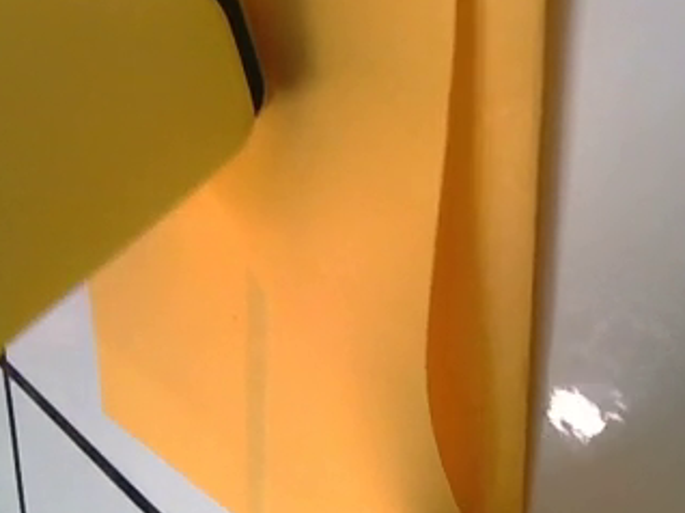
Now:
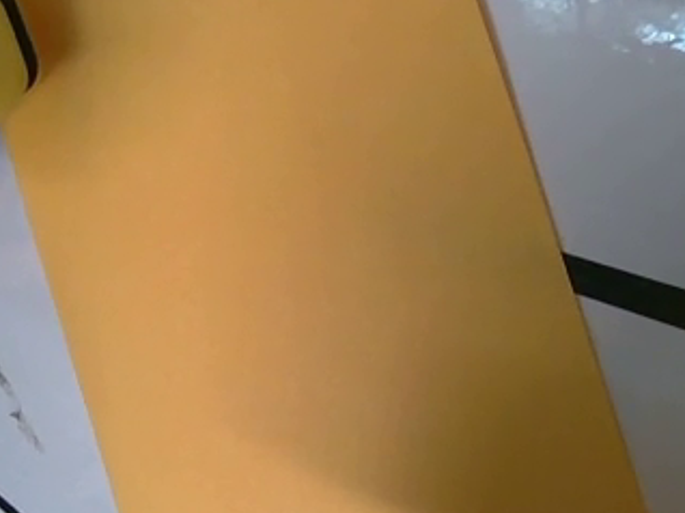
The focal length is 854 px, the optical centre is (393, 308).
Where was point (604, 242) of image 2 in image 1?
out of view
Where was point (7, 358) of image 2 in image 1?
out of view
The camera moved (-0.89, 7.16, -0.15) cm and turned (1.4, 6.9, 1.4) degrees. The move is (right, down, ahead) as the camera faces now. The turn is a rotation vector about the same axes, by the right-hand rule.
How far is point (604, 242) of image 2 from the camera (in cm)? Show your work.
Same point in image 1: out of view, so can't triangulate
Estimated depth ≈ 8.8 cm
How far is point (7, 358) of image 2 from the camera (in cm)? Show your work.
Same point in image 1: out of view, so can't triangulate
Estimated depth ≈ 18.6 cm
